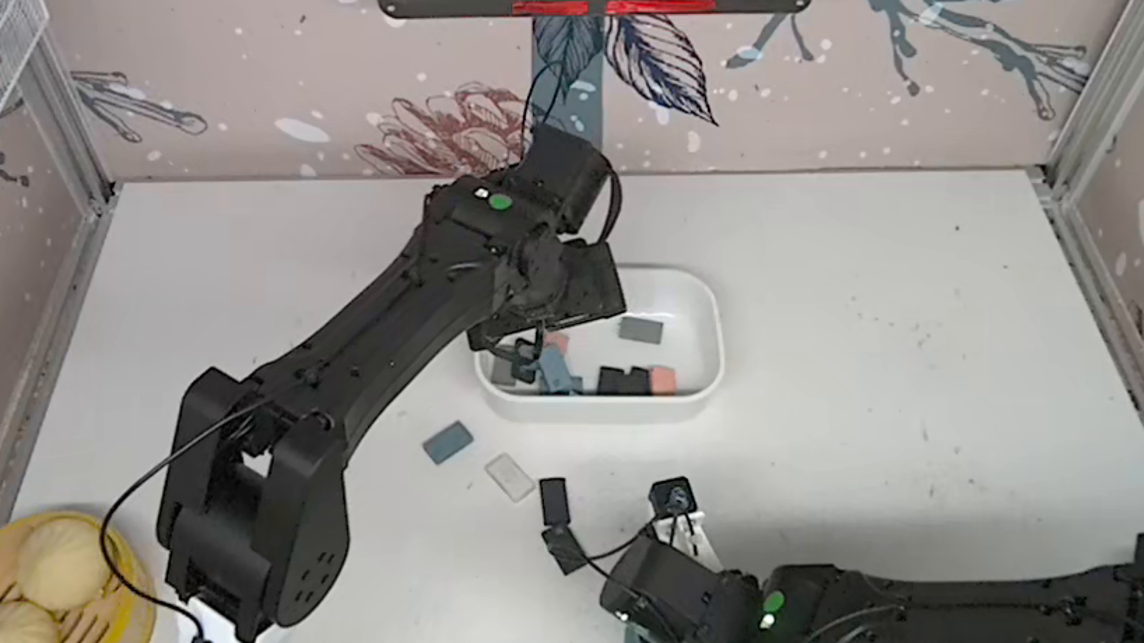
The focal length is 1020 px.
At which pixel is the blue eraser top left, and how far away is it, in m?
(449, 439), 0.999 m
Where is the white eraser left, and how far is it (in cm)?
(502, 468), 97.8 cm
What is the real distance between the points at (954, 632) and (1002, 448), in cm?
51.9
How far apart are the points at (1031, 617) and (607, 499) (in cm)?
48.9
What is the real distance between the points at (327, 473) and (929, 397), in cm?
75.4
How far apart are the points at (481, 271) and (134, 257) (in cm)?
68.8
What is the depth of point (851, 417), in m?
1.01
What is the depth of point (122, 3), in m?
1.09
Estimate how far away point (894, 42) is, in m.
1.17
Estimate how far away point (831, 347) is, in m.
1.07
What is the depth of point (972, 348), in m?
1.07
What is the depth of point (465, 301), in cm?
63.0
